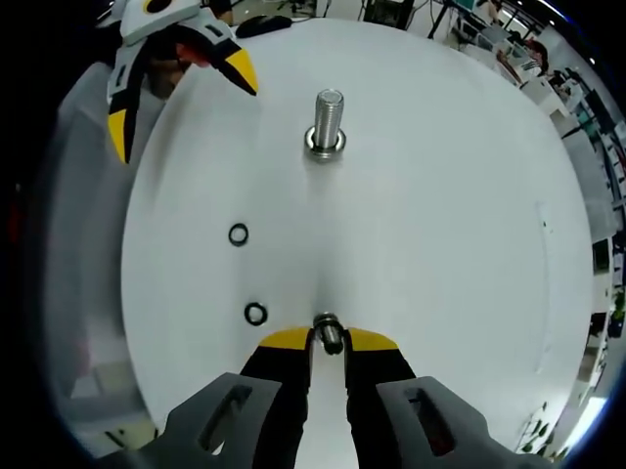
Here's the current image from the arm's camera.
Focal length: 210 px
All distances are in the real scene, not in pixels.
Could you work out the distance between the spot at pixel 461,299 and the spot at pixel 253,262?
Answer: 19.3 centimetres
How much distance lies between the spot at pixel 408,275 and the spot at pixel 459,153, point to point?
Answer: 16.6 centimetres
Find the distance between the spot at pixel 413,182 and the camera.
Answer: 18.0 centimetres
